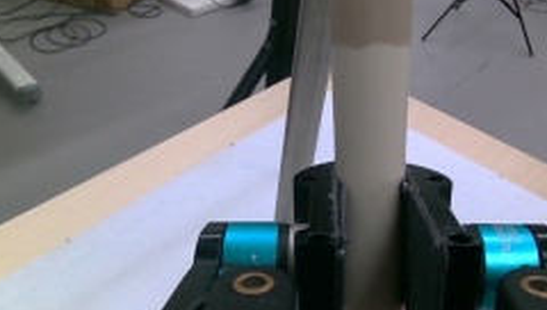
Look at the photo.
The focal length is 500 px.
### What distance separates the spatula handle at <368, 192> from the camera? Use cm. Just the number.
9.3

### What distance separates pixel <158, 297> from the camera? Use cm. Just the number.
40.8

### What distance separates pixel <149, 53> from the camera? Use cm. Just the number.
198.8

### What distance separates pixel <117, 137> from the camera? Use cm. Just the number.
157.5

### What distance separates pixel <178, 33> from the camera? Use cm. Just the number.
214.2

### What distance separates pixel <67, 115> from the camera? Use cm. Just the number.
163.9

